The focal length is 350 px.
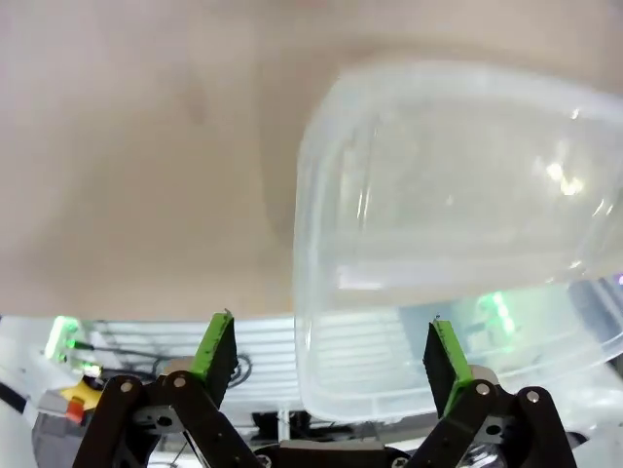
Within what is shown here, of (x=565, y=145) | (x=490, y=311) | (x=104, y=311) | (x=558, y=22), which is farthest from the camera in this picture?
(x=490, y=311)

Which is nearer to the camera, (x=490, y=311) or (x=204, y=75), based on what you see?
(x=204, y=75)

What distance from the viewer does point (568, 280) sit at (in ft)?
0.98

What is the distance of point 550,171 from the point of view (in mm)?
219

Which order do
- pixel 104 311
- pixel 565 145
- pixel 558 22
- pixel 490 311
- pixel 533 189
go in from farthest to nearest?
pixel 490 311 > pixel 104 311 > pixel 533 189 > pixel 565 145 > pixel 558 22

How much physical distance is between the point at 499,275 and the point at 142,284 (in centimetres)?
30.3

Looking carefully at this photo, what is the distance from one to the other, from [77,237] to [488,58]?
1.004 feet

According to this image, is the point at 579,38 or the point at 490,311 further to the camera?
the point at 490,311

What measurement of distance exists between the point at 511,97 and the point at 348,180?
12.0 centimetres

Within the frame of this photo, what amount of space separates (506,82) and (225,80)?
167mm

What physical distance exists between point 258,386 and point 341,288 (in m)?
0.45

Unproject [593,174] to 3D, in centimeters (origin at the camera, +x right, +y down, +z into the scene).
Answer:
(23.3, -5.4, 22.1)

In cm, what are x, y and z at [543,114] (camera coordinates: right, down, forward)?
(15.6, -8.4, 19.1)

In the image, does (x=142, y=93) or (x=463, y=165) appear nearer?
(x=142, y=93)

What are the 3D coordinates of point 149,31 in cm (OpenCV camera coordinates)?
(-8.6, -11.0, 15.1)

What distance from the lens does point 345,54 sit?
6.67 inches

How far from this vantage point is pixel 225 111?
0.18 meters

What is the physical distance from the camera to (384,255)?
0.26 m

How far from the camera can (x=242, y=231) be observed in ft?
0.77

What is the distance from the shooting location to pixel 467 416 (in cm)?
8.3

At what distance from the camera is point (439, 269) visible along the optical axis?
0.27 m

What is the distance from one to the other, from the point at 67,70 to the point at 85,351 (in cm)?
49.8

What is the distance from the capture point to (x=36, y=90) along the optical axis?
15.8 cm
